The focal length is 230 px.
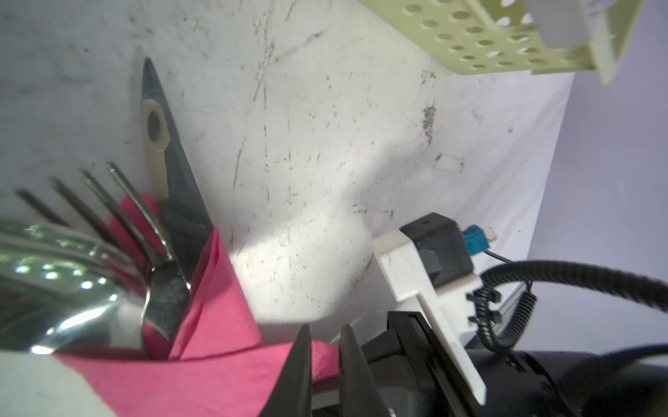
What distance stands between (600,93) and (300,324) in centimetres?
53.0

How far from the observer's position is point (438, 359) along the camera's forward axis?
14.5cm

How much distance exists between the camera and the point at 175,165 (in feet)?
0.303

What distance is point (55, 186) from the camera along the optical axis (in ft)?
0.248

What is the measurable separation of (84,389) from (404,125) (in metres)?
0.205

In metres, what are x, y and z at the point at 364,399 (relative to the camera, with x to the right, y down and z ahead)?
(0.010, 0.047, 0.060)

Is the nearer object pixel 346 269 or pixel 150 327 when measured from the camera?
pixel 150 327

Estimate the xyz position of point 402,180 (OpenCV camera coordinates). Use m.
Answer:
(0.056, -0.017, 0.176)

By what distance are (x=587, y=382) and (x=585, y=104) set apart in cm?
43.8

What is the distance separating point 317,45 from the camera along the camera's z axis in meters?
0.114

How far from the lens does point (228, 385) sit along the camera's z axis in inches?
4.80

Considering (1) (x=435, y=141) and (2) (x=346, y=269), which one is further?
(1) (x=435, y=141)

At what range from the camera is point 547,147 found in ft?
1.146

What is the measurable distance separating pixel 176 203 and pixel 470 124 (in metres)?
0.233

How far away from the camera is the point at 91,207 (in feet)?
0.270

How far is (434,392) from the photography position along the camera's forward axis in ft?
0.420

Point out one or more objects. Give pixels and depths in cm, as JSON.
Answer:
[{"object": "utensils", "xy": [90, 275], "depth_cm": 7.6}]

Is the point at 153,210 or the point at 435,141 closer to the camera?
the point at 153,210
